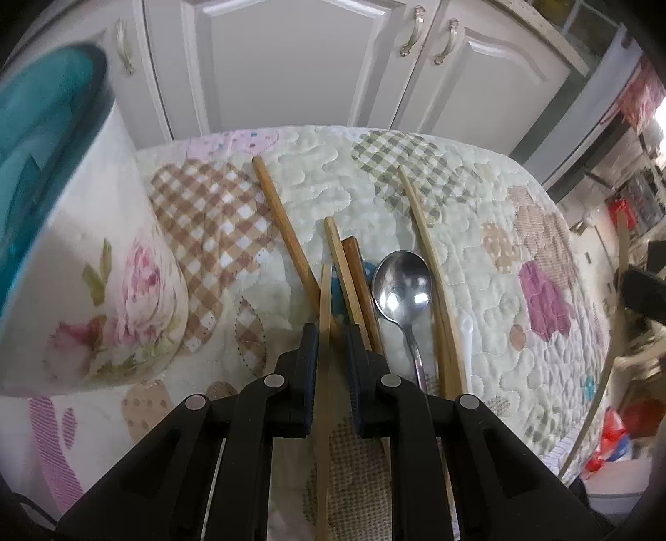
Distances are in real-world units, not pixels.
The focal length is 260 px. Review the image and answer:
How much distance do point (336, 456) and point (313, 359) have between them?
0.215 ft

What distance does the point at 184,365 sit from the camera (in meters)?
0.12

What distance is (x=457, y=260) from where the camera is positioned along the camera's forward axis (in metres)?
0.17

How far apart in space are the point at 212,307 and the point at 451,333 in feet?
0.45

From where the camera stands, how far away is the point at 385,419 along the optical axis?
67 mm

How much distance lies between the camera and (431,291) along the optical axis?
153 millimetres

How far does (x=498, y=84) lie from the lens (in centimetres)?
35.3

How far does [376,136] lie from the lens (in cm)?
20.8

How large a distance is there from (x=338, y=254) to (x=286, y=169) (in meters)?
0.08

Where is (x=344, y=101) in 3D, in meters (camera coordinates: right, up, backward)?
(0.028, 0.314, -0.396)

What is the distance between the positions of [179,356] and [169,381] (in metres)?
0.02

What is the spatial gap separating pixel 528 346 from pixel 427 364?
0.10 metres

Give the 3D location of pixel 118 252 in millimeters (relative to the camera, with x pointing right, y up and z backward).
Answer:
(-58, 5, -53)

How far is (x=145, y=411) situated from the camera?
99 millimetres

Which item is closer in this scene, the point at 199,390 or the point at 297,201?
the point at 199,390

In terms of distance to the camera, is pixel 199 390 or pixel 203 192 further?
pixel 203 192

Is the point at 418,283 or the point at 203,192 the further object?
the point at 203,192

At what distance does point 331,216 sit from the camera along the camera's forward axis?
164 mm

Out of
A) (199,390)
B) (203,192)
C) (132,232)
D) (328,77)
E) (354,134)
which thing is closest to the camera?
(132,232)

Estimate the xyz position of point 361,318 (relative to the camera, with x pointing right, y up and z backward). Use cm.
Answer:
(1.7, -2.5, -13.4)

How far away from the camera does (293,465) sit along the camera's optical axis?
103mm

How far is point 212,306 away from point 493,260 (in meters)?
0.20

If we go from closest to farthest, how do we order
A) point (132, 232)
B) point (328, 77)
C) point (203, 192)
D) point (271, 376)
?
point (132, 232) → point (271, 376) → point (203, 192) → point (328, 77)
